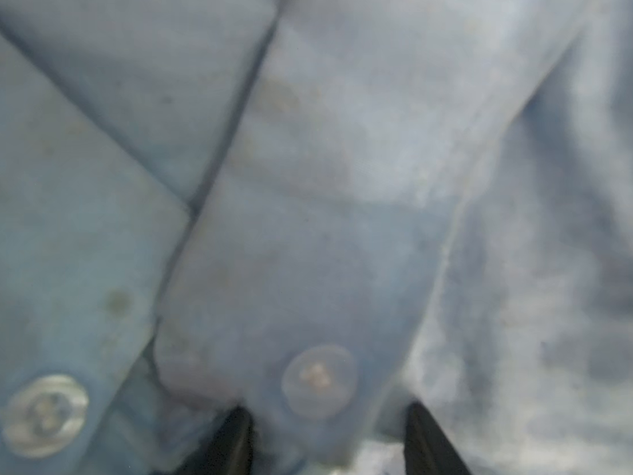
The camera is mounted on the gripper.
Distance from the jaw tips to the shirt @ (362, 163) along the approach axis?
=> 1.7cm
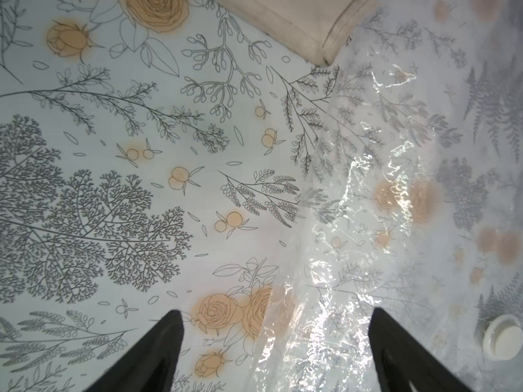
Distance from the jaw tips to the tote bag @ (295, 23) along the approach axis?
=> 12.3cm
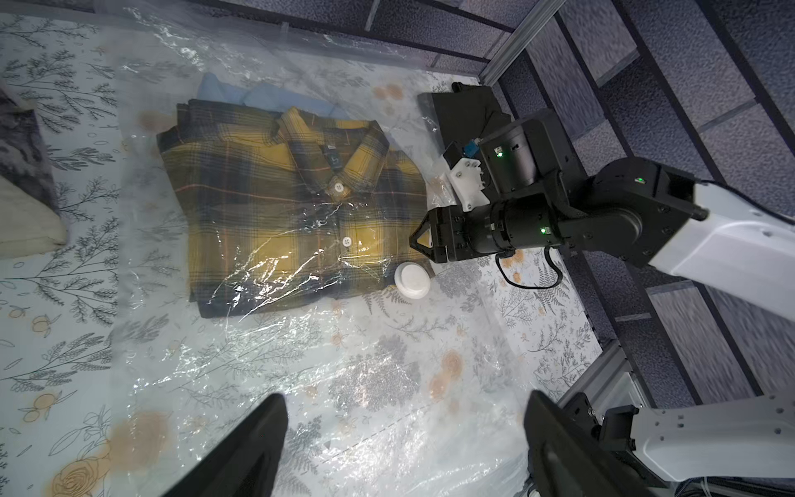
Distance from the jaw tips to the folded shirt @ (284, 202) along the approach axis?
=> 25.8cm
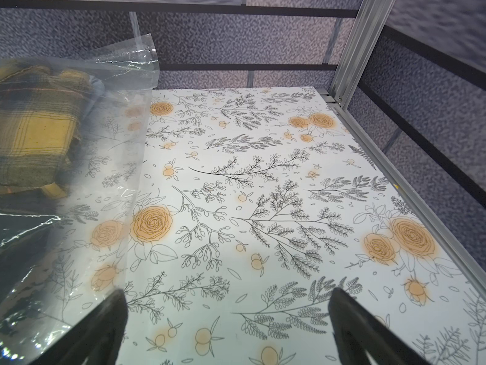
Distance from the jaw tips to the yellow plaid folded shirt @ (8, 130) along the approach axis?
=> 14.0cm
